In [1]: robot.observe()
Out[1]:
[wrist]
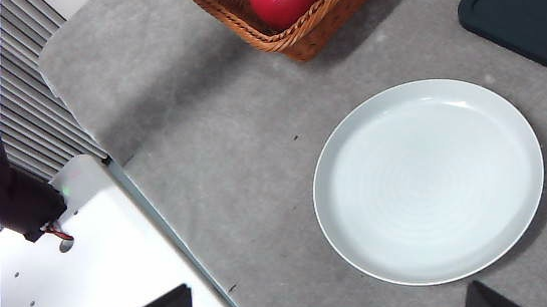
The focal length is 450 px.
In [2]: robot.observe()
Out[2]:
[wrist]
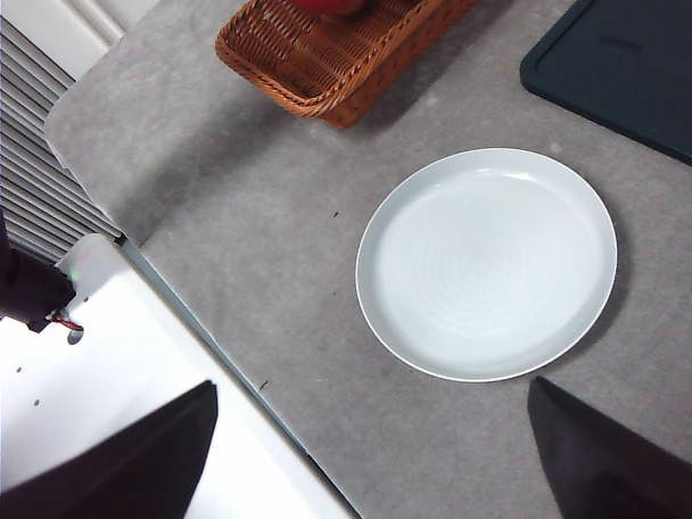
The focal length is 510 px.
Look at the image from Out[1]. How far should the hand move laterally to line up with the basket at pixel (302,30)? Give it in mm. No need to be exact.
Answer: left 25 millimetres
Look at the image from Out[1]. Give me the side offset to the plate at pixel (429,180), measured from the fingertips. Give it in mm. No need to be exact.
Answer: right 84 millimetres
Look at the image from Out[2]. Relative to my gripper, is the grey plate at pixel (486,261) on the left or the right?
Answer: right
